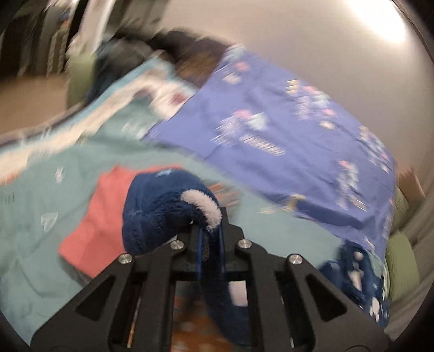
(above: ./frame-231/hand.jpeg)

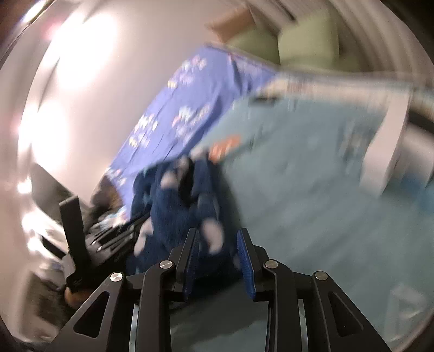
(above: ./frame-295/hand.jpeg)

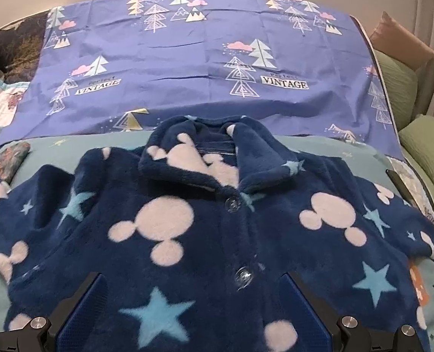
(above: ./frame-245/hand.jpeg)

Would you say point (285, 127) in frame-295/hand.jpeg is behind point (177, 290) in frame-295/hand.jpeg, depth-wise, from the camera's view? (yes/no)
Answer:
Yes
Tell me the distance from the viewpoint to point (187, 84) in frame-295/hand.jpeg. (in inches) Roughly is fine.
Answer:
Point (187, 84) in frame-295/hand.jpeg sits about 41 inches away.
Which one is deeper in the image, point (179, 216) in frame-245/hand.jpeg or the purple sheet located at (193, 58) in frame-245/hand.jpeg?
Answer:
I'd go with the purple sheet located at (193, 58) in frame-245/hand.jpeg.
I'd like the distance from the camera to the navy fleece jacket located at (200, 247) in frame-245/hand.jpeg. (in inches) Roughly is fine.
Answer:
The navy fleece jacket located at (200, 247) in frame-245/hand.jpeg sits about 8 inches away.
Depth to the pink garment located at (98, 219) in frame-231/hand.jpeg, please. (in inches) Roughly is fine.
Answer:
Roughly 9 inches from the viewpoint.
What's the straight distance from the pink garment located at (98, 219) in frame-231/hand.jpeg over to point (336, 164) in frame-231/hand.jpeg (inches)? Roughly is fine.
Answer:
~35 inches
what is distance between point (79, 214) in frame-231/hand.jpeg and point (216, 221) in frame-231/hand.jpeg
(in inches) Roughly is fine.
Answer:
It's about 13 inches.
